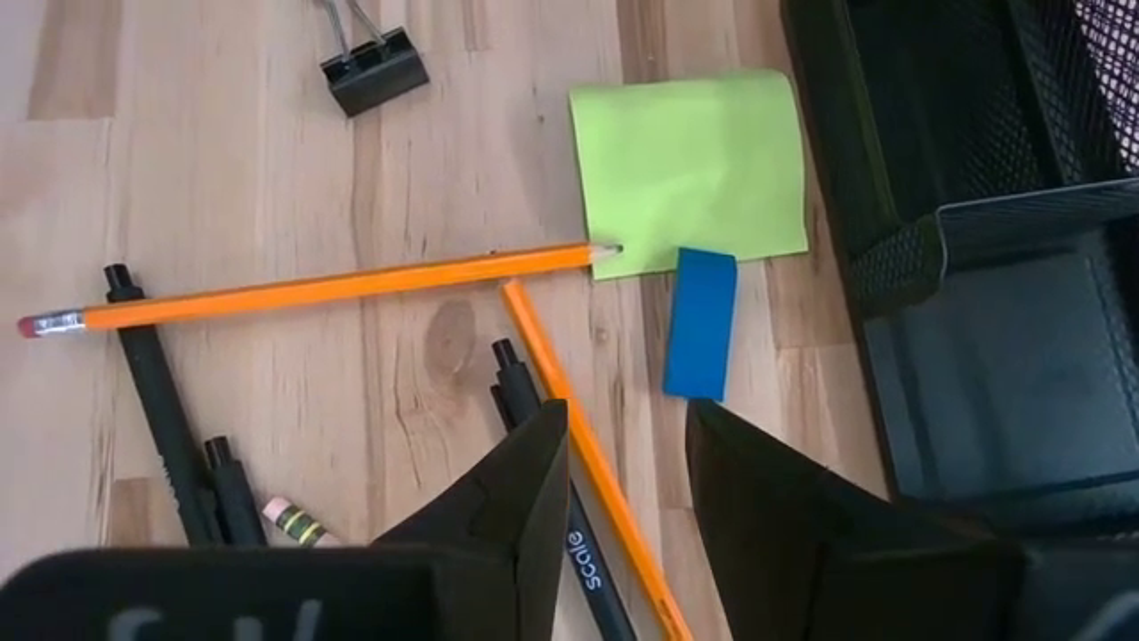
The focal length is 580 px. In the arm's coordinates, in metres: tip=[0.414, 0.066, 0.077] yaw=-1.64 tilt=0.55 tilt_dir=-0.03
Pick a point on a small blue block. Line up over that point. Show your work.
Small blue block: at (702, 296)
Spot straight below the gripper: (619, 428)
Gap right in the picture ≈ 0.027 m
Gap up in the picture ≈ 0.043 m
Picture right, in the arm's axes = (cos(yaw), sin(yaw)) = (cos(-1.64), sin(-1.64)) = (-0.069, -0.998)
Picture up, in the arm's axes = (-sin(yaw), cos(yaw)) = (0.998, -0.069)
Move = gap right × picture right + gap up × picture up = 0.027 × (-0.069, -0.998) + 0.043 × (0.998, -0.069) = (0.041, -0.030) m
Target = tip + move = (0.414, 0.066) + (0.041, -0.030) = (0.455, 0.036) m
Distance to move = √(0.041² + (-0.030)²) = 0.051 m
Already lined up (within 0.02 m)? 0.051 ≥ 0.02, so no
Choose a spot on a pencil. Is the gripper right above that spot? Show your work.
Pencil: at (552, 374)
Spot straight below the gripper: (619, 428)
Gap right in the picture ≈ -0.022 m
Gap up in the picture ≈ 0.018 m
Picture right, in the arm's axes = (cos(yaw), sin(yaw)) = (cos(-1.64), sin(-1.64)) = (-0.069, -0.998)
Picture up, in the arm's axes = (-sin(yaw), cos(yaw)) = (0.998, -0.069)
Move = gap right × picture right + gap up × picture up = -0.022 × (-0.069, -0.998) + 0.018 × (0.998, -0.069) = (0.019, 0.021) m
Target = tip + move = (0.414, 0.066) + (0.019, 0.021) = (0.433, 0.087) m
Distance to move = √(0.019² + 0.021²) = 0.028 m
Lined up (within 0.02 m)? 0.028 ≥ 0.02, so no
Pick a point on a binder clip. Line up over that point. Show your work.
Binder clip: at (374, 72)
Spot straight below the gripper: (619, 428)
Gap right in the picture ≈ -0.083 m
Gap up in the picture ≈ 0.119 m
Picture right, in the arm's axes = (cos(yaw), sin(yaw)) = (cos(-1.64), sin(-1.64)) = (-0.069, -0.998)
Picture up, in the arm's axes = (-sin(yaw), cos(yaw)) = (0.998, -0.069)
Move = gap right × picture right + gap up × picture up = -0.083 × (-0.069, -0.998) + 0.119 × (0.998, -0.069) = (0.124, 0.075) m
Target = tip + move = (0.414, 0.066) + (0.124, 0.075) = (0.538, 0.141) m
Distance to move = √(0.124² + 0.075²) = 0.145 m
Already lined up (within 0.02 m)? 0.145 ≥ 0.02, so no
